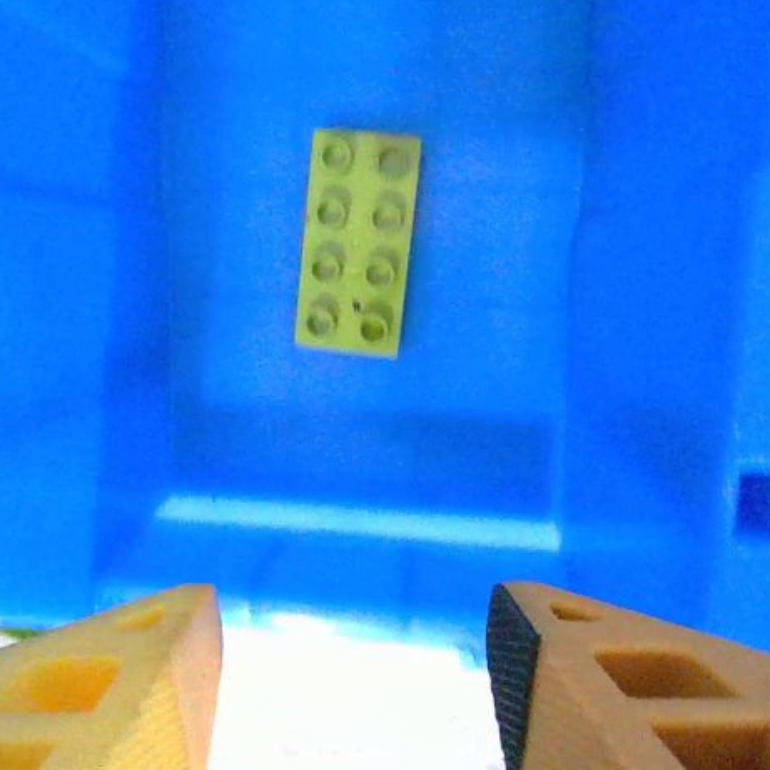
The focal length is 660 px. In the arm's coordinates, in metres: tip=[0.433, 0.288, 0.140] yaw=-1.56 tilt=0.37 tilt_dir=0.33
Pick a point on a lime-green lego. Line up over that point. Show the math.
Lime-green lego: at (361, 244)
Where the gripper would land: (398, 443)
Offset right in the picture ~ -0.009 m
Offset up in the picture ~ 0.062 m
Picture right, in the arm's axes = (cos(yaw), sin(yaw)) = (cos(-1.56), sin(-1.56)) = (0.011, -1.000)
Picture up, in the arm's axes = (-sin(yaw), cos(yaw)) = (1.000, 0.011)
Move = offset right * picture right + offset up * picture up = -0.009 * (0.011, -1.000) + 0.062 * (1.000, 0.011) = (0.062, 0.010) m
New position = tip + move = (0.433, 0.288) + (0.062, 0.010) = (0.495, 0.298) m
Length of the move = sqrt(0.062**2 + 0.010**2) = 0.063 m
Already lined up (within 0.02 m)? 0.063 >= 0.02, so no
